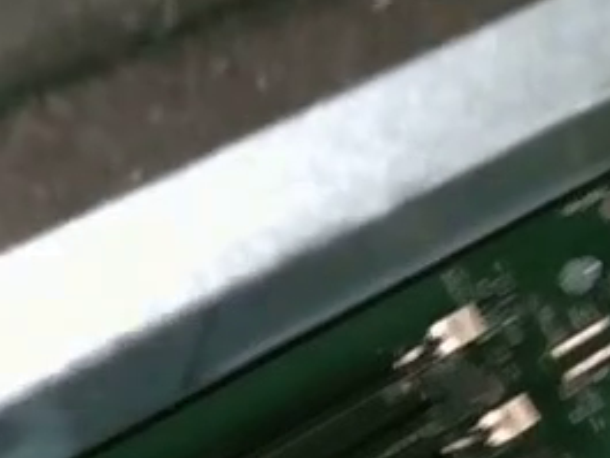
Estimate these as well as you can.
Question: Give me the depth of the point at (553, 344). A rough figure will do. Reply in plain English.
Answer: Looks like 20 cm.

Question: how far away is the point at (399, 81) from the camera in this shot
A rough figure will do. Reply in plain English.
Answer: About 4 cm.

Question: Is the point at (558, 281) in excess of 50 cm from the lens?
Answer: No.

Question: Which one is closer up, the point at (560, 410) or the point at (256, 118)? Reply in plain English.
Answer: Looks like the point at (256, 118).

Question: Say whether the point at (562, 380) is located less than 7.9 cm from the camera that shot this.
Answer: No.

